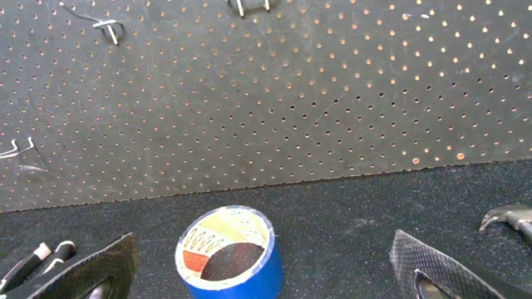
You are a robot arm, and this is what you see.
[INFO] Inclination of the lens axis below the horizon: 30°
